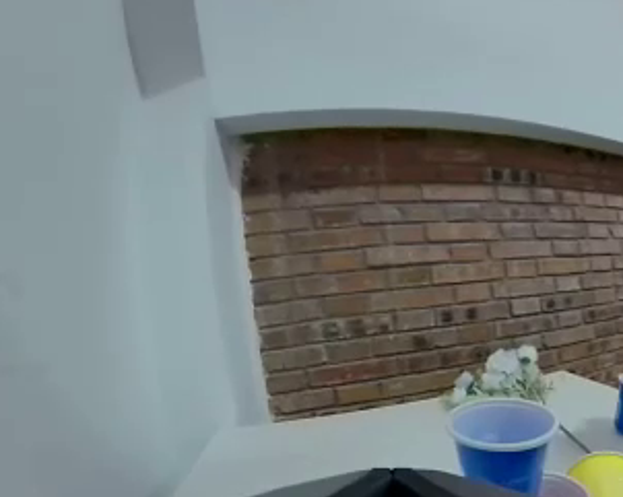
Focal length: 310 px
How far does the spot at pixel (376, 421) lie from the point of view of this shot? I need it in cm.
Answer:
Approximately 49.3 centimetres
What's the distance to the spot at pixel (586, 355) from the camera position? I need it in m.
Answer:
Approximately 0.743 metres
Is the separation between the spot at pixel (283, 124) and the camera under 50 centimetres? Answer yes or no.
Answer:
No
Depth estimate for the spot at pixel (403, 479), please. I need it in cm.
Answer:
Approximately 7.8 centimetres
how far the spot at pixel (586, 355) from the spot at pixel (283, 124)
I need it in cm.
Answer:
Approximately 117.8 centimetres
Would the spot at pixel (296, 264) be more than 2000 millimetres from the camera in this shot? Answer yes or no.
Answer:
No
